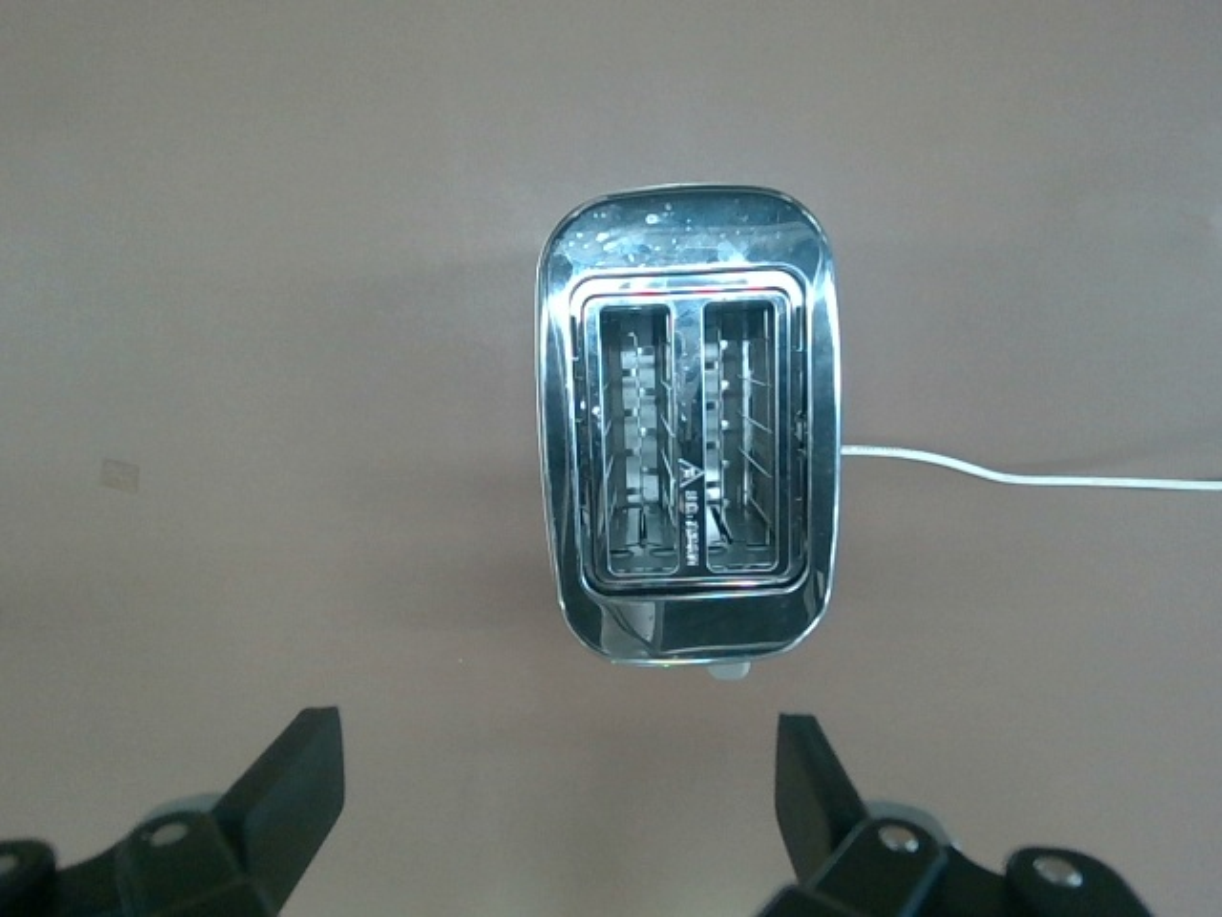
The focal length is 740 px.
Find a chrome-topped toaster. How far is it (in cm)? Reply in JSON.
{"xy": [684, 421], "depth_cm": 37.9}
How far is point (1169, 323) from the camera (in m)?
0.543
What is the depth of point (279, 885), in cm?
12.1
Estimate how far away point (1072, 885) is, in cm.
9.2
